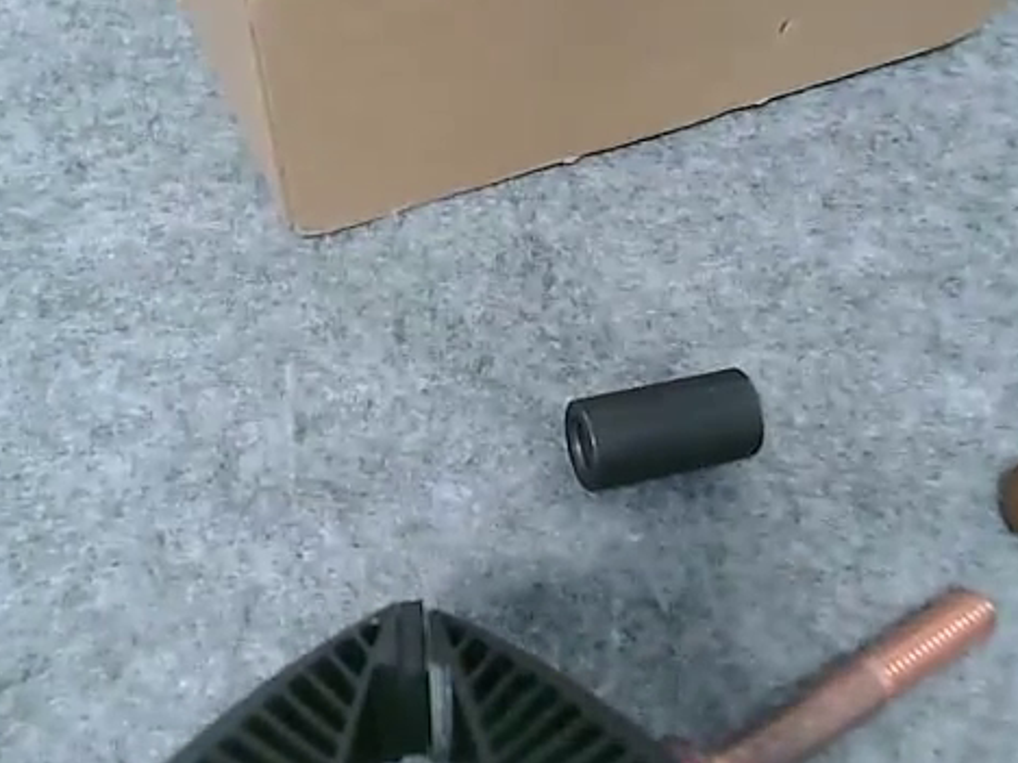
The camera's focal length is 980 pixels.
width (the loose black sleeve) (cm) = 1.8
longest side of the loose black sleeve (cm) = 3.7
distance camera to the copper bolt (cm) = 16.7
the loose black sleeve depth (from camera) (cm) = 18.2
